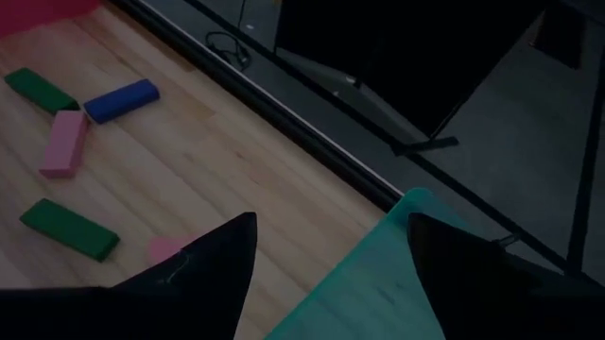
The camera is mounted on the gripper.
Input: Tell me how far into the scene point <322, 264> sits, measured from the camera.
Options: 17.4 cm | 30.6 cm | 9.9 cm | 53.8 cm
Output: 30.6 cm
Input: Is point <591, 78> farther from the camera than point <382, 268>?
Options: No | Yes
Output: Yes
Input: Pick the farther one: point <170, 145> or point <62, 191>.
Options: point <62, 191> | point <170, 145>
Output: point <170, 145>
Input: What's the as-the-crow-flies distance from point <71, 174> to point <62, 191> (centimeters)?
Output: 1.7 cm
